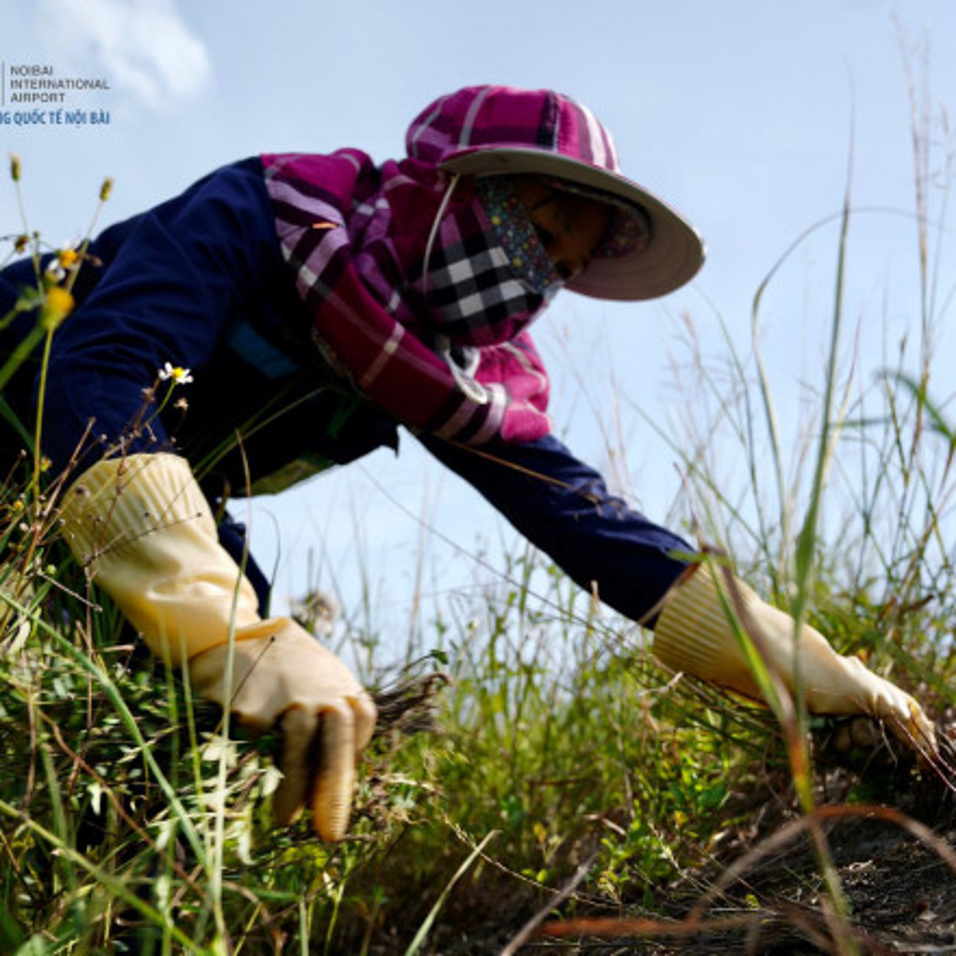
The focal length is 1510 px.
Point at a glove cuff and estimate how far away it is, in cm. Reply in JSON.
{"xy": [159, 555], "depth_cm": 114.6}
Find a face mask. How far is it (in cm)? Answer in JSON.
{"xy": [485, 268], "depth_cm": 144.3}
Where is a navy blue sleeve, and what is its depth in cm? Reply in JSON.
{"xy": [155, 313], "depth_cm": 129.7}
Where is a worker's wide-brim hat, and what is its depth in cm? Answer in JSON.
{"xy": [572, 164], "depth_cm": 142.5}
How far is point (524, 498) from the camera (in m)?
1.597
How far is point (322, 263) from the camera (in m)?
1.398
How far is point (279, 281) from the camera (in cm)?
144.3
